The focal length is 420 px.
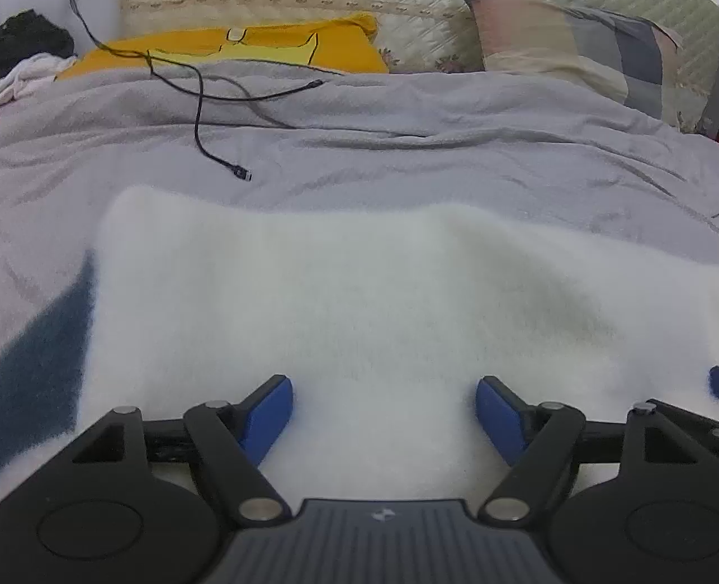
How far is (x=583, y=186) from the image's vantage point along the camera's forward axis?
1.500 feet

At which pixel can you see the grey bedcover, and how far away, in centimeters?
[443,148], 49.9 centimeters

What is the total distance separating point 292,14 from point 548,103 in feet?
1.98

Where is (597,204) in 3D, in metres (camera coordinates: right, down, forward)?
(0.276, -0.102, 0.426)

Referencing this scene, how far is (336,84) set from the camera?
0.54m

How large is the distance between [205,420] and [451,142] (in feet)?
1.61

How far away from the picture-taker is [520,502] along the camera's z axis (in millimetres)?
62

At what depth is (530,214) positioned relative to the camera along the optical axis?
38.6cm

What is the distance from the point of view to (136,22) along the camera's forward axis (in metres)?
0.74

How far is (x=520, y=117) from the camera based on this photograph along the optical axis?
0.57m

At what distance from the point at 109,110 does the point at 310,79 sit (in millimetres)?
289

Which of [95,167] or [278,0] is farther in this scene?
[278,0]

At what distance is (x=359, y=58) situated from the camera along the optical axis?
658 mm

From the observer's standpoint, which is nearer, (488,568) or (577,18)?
(488,568)

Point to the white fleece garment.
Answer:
(363, 305)

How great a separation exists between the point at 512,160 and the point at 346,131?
0.21 meters

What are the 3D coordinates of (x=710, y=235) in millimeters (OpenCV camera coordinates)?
(476, -78, 421)

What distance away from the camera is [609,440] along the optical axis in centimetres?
8.3

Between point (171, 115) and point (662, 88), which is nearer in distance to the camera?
point (171, 115)
